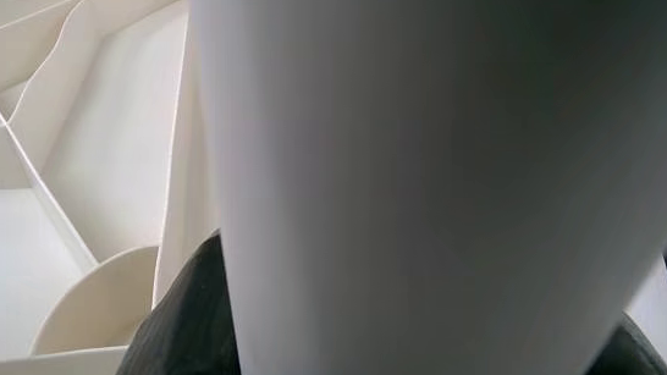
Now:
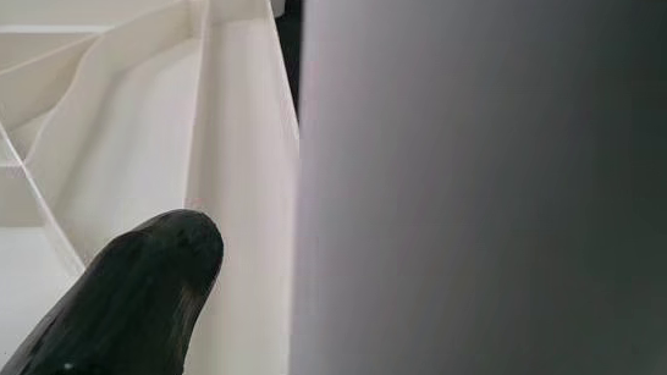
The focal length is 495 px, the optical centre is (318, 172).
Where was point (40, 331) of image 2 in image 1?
on the gripper
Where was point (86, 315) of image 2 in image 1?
on the gripper
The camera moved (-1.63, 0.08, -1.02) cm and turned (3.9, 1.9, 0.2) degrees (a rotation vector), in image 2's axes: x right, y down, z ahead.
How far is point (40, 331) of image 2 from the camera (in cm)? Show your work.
Match in image 1: it moves with the camera, so can't triangulate
Estimated depth ≈ 6.1 cm
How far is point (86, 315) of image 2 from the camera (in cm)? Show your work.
Match in image 1: it moves with the camera, so can't triangulate
Estimated depth ≈ 6.1 cm
